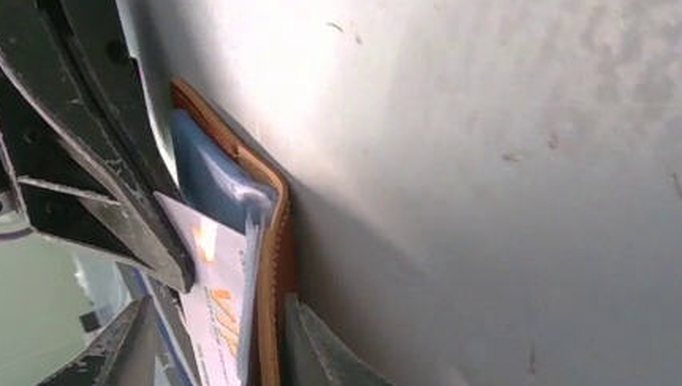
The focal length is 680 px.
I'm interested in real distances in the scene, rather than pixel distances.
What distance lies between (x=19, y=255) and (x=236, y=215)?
4.911 ft

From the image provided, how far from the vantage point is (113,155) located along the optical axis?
0.678ft

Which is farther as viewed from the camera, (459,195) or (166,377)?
(166,377)

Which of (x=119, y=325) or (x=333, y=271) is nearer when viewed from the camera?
(x=119, y=325)

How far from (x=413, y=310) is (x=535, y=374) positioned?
0.03 metres

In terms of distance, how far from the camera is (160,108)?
0.883 ft

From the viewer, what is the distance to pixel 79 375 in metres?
0.09

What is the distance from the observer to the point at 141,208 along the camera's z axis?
0.674 feet

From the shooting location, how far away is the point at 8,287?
59.50 inches

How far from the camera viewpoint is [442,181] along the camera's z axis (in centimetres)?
12.1

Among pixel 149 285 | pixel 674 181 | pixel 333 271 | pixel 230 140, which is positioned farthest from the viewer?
pixel 149 285

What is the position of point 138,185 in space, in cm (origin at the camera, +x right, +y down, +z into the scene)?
(-6.3, -0.2, 20.7)

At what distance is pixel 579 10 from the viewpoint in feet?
0.29

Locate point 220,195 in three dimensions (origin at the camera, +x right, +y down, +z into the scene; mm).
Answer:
(-36, 1, 200)

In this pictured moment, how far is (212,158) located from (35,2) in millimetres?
82

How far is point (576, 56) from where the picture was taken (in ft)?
0.29

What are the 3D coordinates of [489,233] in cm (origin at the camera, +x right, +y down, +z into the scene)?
(2.3, 0.7, 11.4)

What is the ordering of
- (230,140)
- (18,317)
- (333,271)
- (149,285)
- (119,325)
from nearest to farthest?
(119,325) → (333,271) → (230,140) → (149,285) → (18,317)

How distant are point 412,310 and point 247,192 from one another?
0.06 m

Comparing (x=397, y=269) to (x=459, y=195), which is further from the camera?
(x=397, y=269)

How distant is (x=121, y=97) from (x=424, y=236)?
0.420 feet

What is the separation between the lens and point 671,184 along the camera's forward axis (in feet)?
0.27

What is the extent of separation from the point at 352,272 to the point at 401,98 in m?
0.05
